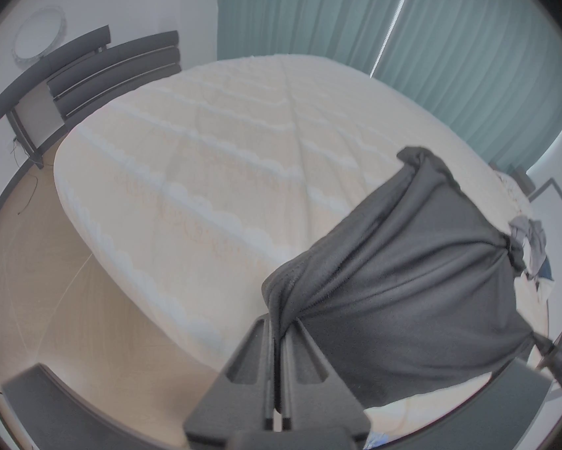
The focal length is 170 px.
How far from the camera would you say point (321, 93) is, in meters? 0.332m
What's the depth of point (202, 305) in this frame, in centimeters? 10.1cm
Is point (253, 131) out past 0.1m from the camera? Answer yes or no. yes
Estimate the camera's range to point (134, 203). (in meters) 0.122m
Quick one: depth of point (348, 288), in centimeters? 11.9cm
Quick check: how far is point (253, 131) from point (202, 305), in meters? 0.198m
